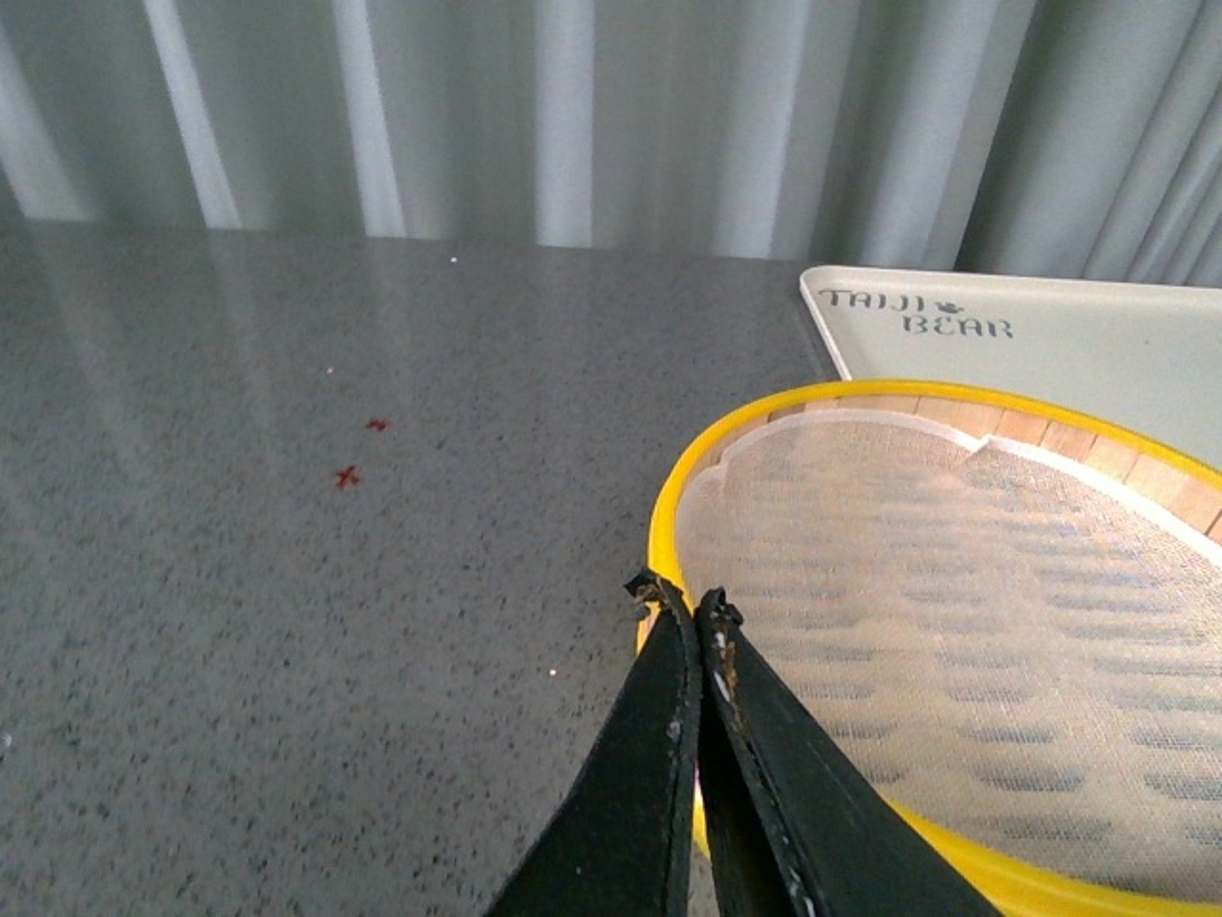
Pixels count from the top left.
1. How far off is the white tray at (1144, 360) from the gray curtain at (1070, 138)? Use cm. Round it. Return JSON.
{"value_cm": 20}
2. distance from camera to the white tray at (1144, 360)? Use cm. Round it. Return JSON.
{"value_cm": 53}
